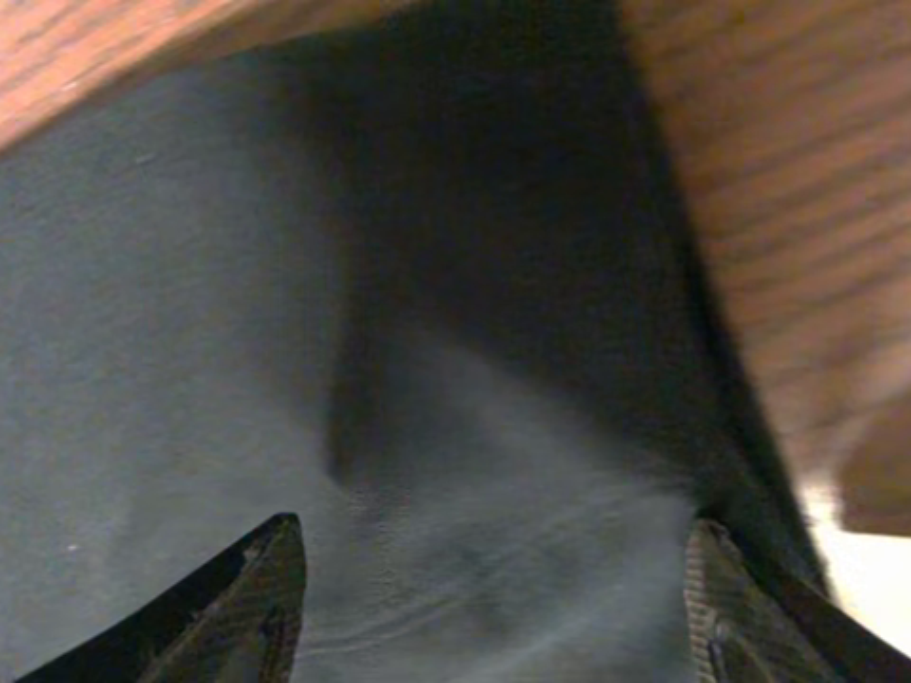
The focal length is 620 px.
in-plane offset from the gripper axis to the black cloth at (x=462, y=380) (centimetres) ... 0.5 to the left / 2.5 up
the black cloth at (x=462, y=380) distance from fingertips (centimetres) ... 2.9
